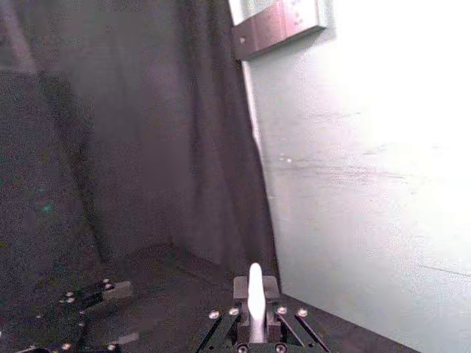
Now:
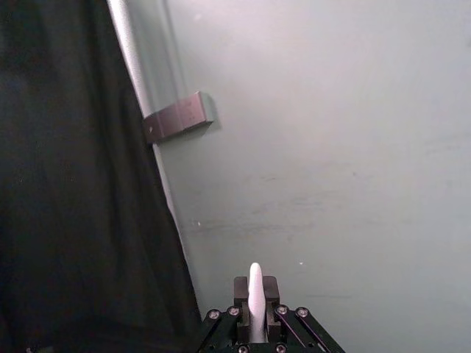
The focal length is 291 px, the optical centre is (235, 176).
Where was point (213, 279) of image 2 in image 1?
[297, 225]
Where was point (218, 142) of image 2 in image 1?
[329, 57]
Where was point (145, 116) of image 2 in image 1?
[236, 22]
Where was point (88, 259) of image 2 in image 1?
[167, 185]
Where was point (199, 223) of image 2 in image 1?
[289, 160]
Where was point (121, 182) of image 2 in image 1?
[205, 104]
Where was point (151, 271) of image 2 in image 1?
[229, 205]
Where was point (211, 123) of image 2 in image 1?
[323, 29]
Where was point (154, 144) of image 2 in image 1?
[244, 61]
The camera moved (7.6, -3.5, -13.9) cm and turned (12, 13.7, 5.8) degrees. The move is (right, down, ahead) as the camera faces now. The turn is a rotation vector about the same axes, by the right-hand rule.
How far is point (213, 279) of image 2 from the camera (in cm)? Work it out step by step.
Same point in image 1: (297, 225)
Lens distortion: small
With the camera's turn undone = (297, 225) rotated by (-12, -13.7, -5.8) degrees = (236, 286)
Disparity in x = 236 − 213 = 23 px
Pixels from centre = 236 − 235 = 1 px
Depth = (focal length × move right − pixels from centre × move ahead) / disparity = (291 × 7.6 − 1 × (-13.9)) / 23 = (2211.6 − (-13.9)) / 23 = 2225.5 / 23 = 96.8 cm
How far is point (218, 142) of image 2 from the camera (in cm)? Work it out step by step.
Same point in image 1: (329, 57)
Lens distortion: small
With the camera's turn undone = (329, 57) rotated by (-12, -13.7, -5.8) degrees = (245, 122)
Disparity in x = 245 − 218 = 27 px
Pixels from centre = 245 − 235 = 10 px
Depth = (focal length × move right − pixels from centre × move ahead) / disparity = (291 × 7.6 − 10 × (-13.9)) / 27 = (2211.6 − (-139)) / 27 = 2350.6 / 27 = 87.1 cm
